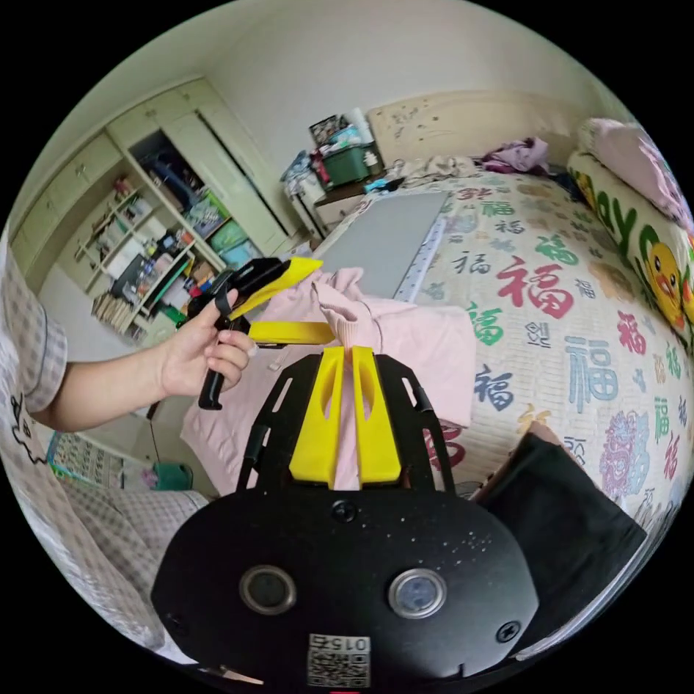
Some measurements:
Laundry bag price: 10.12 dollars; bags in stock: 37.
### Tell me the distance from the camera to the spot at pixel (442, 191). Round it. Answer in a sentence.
Measured from the camera, the spot at pixel (442, 191) is 1.1 m away.

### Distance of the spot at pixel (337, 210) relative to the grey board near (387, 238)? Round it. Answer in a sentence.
The distance separating the grey board near (387, 238) and the spot at pixel (337, 210) is roughly 1.3 m.

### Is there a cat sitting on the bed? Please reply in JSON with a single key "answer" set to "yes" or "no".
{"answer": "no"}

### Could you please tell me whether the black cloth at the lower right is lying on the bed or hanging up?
The black cloth is lying on the bed.

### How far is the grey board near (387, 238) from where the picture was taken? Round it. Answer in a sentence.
The distance between the camera and the grey board near (387, 238) comes out to 0.9 m.

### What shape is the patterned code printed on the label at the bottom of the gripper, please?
Square

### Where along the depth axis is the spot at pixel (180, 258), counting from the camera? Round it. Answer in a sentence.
Relative to the camera, the spot at pixel (180, 258) sits at a depth of 1.9 m.

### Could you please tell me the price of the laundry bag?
The laundry bag costs 10.12 dollars.

